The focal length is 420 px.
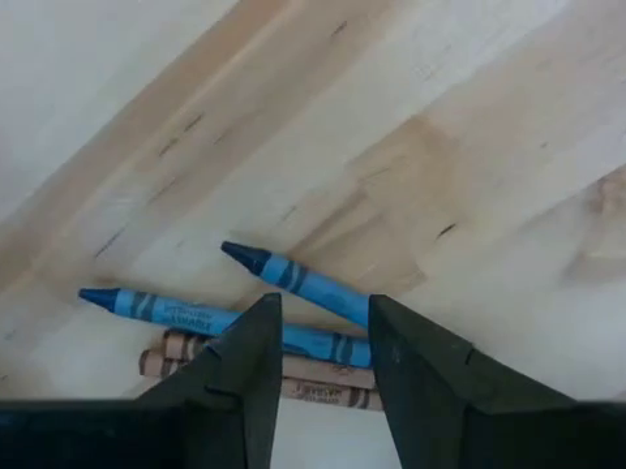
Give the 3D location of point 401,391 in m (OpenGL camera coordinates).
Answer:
(0.017, -0.031, -0.083)

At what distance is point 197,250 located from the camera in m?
0.124

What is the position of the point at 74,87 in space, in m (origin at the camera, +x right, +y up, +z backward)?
(-0.061, 0.037, -0.104)

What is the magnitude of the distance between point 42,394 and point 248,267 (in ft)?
0.336

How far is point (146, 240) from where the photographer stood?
0.404 feet

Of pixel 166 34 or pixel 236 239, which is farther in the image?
pixel 236 239

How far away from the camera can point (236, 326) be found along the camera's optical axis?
0.083 m

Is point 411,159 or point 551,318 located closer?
point 411,159

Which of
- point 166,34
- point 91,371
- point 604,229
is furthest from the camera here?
point 91,371

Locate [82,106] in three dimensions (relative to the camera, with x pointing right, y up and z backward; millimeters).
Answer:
(-60, 33, -106)

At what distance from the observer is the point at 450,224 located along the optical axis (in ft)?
0.396

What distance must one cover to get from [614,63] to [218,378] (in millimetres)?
112

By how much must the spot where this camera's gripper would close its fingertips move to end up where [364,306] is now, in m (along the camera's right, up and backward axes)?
(0.012, -0.001, -0.017)

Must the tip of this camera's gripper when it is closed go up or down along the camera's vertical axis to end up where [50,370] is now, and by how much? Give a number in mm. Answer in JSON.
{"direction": "down", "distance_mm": 29}

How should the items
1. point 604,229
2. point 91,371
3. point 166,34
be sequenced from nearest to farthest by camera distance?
point 166,34, point 604,229, point 91,371

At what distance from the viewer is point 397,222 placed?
0.121 metres

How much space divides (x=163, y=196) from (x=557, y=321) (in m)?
0.125

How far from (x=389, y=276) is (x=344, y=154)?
4.0cm

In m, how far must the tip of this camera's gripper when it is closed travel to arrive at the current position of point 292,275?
0.017

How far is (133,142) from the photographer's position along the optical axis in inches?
4.34

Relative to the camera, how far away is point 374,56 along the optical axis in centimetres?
10.2

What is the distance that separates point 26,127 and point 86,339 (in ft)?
0.237

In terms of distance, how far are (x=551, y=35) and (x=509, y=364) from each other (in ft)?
0.324

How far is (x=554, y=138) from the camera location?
110 millimetres

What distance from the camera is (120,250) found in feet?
0.408

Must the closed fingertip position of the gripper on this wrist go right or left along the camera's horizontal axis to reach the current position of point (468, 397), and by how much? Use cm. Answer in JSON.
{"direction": "right", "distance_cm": 1.8}
